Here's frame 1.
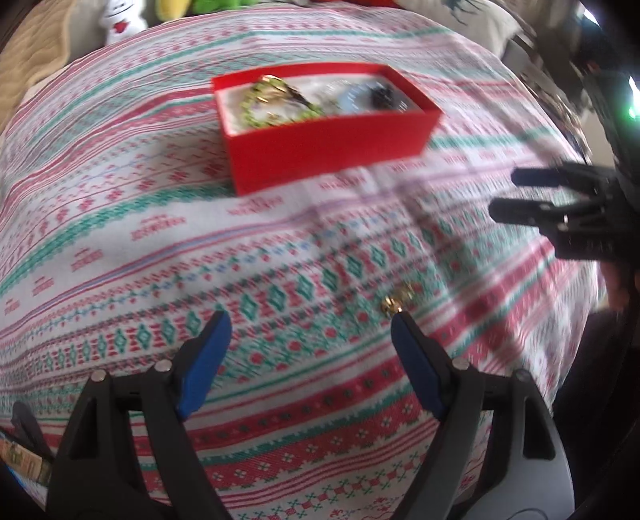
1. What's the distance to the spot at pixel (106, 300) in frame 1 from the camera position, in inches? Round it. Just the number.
5
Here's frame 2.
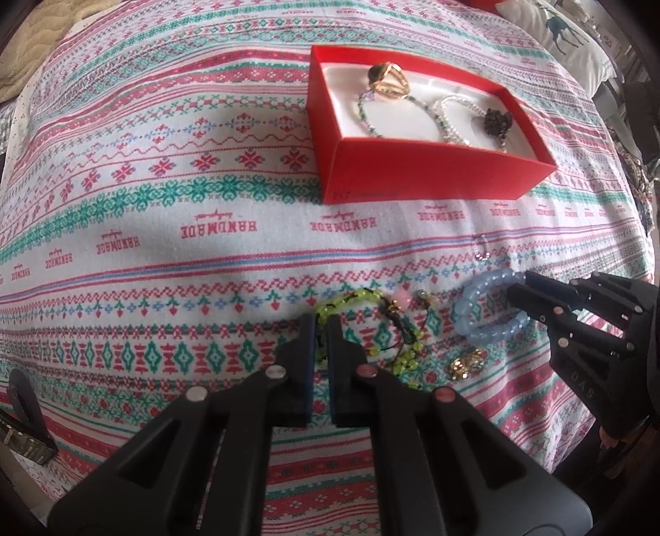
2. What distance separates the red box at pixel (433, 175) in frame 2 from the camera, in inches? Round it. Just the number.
5
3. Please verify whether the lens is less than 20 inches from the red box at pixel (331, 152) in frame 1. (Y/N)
Y
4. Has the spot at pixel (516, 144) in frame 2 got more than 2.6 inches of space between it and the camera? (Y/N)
Y
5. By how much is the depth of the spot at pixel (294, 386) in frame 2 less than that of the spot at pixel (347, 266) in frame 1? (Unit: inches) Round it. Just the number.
3
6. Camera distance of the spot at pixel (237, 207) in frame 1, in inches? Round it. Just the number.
7
